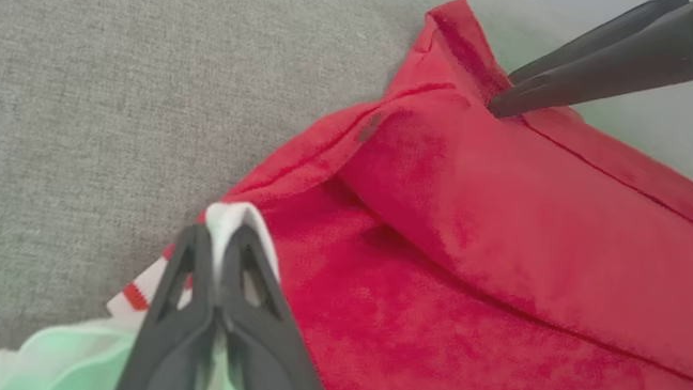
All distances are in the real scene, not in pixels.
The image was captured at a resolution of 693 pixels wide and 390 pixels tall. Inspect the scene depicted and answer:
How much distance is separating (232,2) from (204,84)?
5.5cm

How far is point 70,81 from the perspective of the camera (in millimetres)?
152

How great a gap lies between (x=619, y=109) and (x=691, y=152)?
0.066m

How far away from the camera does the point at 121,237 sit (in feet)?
0.448

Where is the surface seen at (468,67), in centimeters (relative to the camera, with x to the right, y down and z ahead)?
(5.9, -6.3, 27.8)

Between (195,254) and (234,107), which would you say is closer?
(195,254)

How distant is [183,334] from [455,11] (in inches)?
9.92

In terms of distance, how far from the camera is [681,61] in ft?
0.704

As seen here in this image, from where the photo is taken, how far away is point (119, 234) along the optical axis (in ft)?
0.449

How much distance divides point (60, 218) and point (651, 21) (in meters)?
0.232

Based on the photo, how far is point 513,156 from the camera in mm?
254

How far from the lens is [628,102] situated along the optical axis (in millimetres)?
387

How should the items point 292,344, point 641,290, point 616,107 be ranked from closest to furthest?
point 292,344 → point 641,290 → point 616,107

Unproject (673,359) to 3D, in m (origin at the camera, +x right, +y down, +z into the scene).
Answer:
(0.132, 0.068, 0.244)

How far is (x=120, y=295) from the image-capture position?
128 millimetres

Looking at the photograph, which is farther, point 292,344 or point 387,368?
point 387,368

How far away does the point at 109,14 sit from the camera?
17.6 centimetres

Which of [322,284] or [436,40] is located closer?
[322,284]

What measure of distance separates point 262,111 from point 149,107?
0.141 feet

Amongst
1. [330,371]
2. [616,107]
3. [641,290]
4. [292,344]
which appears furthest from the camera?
[616,107]

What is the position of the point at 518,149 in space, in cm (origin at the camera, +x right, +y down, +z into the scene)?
(7.6, -2.1, 25.9)

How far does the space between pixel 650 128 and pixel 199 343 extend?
38.0cm

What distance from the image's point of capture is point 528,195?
24.3 cm
